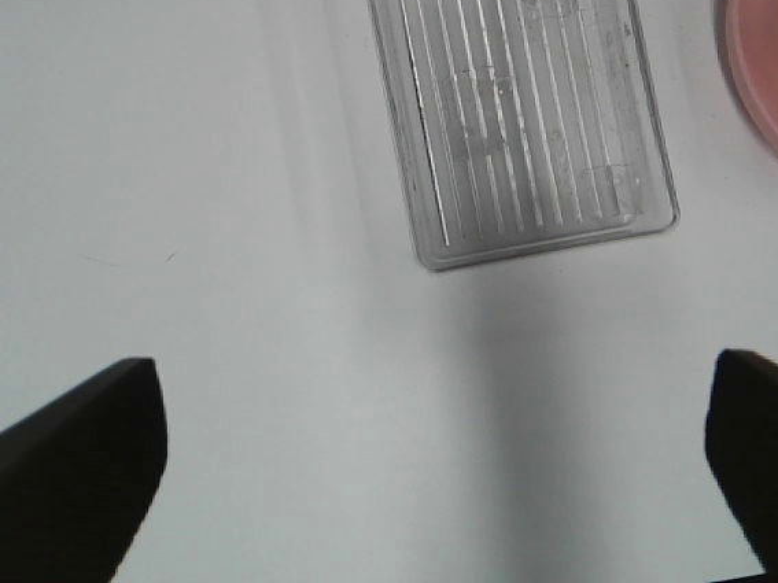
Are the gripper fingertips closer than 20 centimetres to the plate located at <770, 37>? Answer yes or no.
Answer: no
